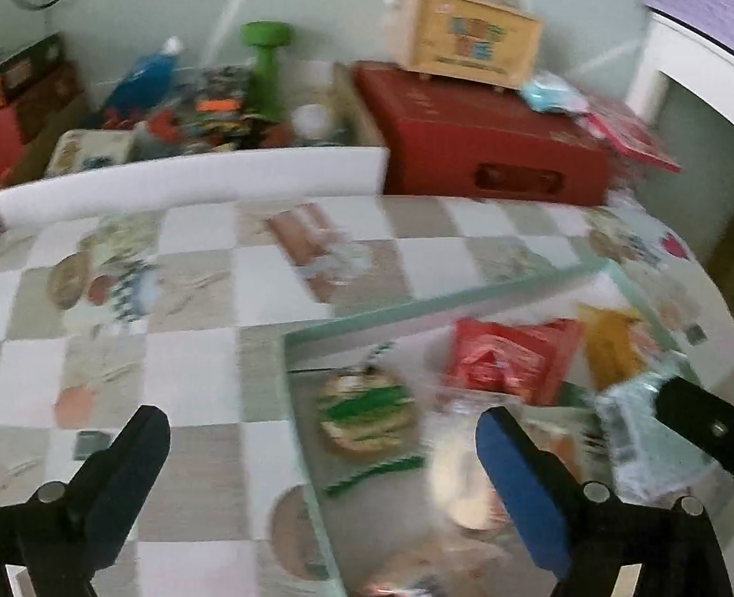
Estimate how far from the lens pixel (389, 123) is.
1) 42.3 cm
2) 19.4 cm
1)
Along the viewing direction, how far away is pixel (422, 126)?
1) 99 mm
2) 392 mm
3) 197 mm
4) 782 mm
2)
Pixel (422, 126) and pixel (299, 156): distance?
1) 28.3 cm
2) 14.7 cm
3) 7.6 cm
2)
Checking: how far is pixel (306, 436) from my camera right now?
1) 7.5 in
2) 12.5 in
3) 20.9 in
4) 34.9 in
1)
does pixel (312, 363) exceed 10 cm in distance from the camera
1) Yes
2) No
1)
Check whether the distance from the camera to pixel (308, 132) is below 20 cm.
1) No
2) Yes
1)
